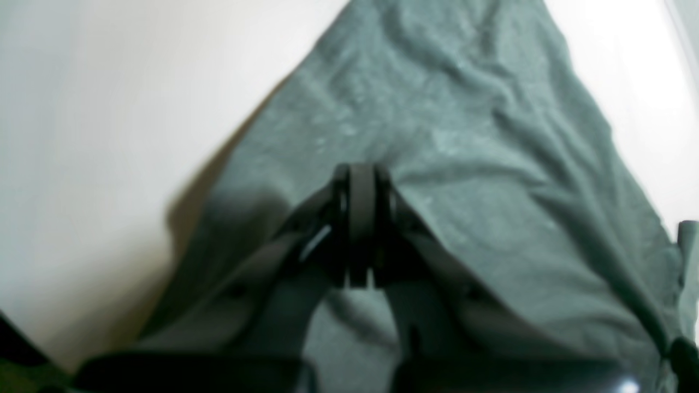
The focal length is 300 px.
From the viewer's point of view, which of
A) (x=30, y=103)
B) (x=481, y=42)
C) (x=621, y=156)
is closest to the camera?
(x=30, y=103)

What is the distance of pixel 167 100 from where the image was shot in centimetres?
13.4

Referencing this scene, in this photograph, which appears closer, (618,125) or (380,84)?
(380,84)

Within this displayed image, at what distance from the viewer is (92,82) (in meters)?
0.12

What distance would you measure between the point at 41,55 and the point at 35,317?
102mm

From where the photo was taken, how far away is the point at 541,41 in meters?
0.27

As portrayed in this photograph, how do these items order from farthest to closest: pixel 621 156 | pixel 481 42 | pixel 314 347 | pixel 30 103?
pixel 621 156 → pixel 481 42 → pixel 314 347 → pixel 30 103

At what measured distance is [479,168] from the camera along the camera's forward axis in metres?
0.22

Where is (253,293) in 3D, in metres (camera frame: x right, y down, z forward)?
(-0.021, 0.020, 0.062)

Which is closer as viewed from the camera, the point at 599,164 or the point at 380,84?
the point at 380,84

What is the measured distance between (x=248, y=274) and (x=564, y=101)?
0.32 meters

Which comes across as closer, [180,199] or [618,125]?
[180,199]

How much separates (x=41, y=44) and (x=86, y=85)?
0.069 feet

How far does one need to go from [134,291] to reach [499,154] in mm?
241

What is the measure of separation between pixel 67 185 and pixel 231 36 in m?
0.10

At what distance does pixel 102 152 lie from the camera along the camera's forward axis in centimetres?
12.2

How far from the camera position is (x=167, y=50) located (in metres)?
0.14

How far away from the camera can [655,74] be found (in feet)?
1.27

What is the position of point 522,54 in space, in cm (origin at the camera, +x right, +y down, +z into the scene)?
(14.2, -12.4, 25.0)

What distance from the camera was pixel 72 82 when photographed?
0.12 metres

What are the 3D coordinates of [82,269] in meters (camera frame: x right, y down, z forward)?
(-0.109, 0.028, 0.117)

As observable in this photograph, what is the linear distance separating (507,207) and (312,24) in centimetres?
18.9

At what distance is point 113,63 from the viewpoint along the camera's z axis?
0.13 metres
